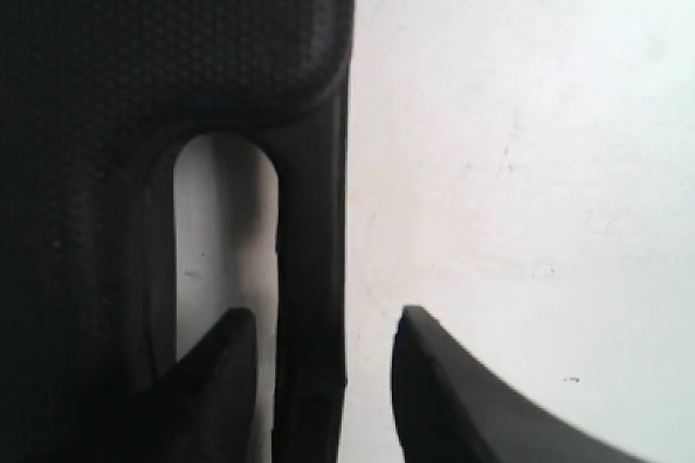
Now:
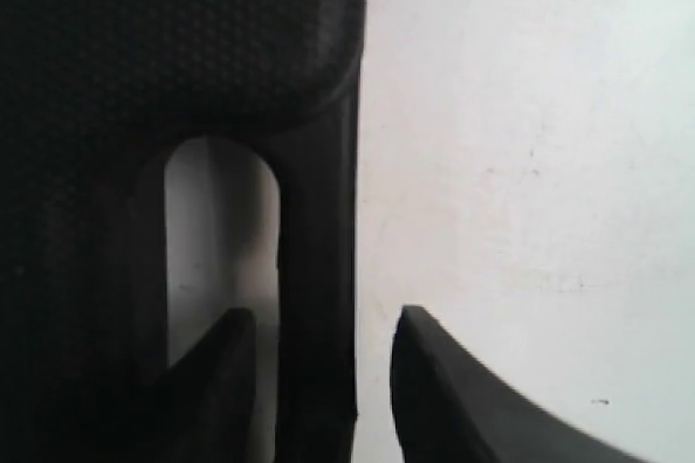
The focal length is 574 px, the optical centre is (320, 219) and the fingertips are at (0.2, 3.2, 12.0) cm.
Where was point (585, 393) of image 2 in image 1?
[557, 372]
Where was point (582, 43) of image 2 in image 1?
[550, 50]
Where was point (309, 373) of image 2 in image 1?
[305, 342]
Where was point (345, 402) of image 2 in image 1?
[336, 372]
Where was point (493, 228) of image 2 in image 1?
[471, 219]
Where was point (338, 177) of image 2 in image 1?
[330, 166]
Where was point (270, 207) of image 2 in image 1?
[269, 198]
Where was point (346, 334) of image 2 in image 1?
[337, 312]
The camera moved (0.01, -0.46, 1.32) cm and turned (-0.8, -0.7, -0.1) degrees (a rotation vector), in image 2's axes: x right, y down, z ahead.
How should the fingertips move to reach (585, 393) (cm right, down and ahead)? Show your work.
Same point in image 1: (557, 372)
Lens distortion: small
Without the rotation = (557, 372) rotated by (0.8, 0.7, 0.1) degrees = (564, 365)
Parallax in y = 365 − 393 = -28 px
Pixels from centre = 365 − 219 = 146 px
Depth = (focal length × move down − pixels from centre × move ahead) ÷ parallax = (574 × (-0.46) − 146 × 1.32) ÷ (-28) = (-264.04 − 192.72) ÷ (-28) = -456.76 ÷ (-28) = 16.3 cm
Right of the camera = (x − centre x) × depth ÷ focal length = (585 − 320) × 16.3 ÷ 574 = 7.5 cm
Down from the camera = (y − centre y) × depth ÷ focal length = (393 − 219) × 16.3 ÷ 574 = 4.9 cm
Offset = (right, down, depth) − fingertips = (7.5, 4.9, 16.3) − (0.2, 3.2, 12.0) = (7.3, 1.7, 4.3) cm
Is that point where the fingertips would close? no
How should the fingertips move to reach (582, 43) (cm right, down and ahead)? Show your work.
Same point in image 1: (550, 50)
Lens distortion: small
Without the rotation = (550, 50) rotated by (0.8, 0.7, 0.1) degrees = (559, 41)
Parallax in x = 559 − 582 = -23 px
Pixels from centre = 559 − 320 = 239 px
Depth = (focal length × move right − pixels from centre × move ahead) ÷ parallax = (574 × 0.01 − 239 × 1.32) ÷ (-23) = (5.74 − 315.48) ÷ (-23) = -309.74 ÷ (-23) = 13.5 cm
Right of the camera = (x − centre x) × depth ÷ focal length = (582 − 320) × 13.5 ÷ 574 = 6.2 cm
Down from the camera = (y − centre y) × depth ÷ focal length = (43 − 219) × 13.5 ÷ 574 = -4.1 cm
Offset = (right, down, depth) − fingertips = (6.2, -4.1, 13.5) − (0.2, 3.2, 12.0) = (6.0, -7.3, 1.5) cm
Is that point where the fingertips would close? no
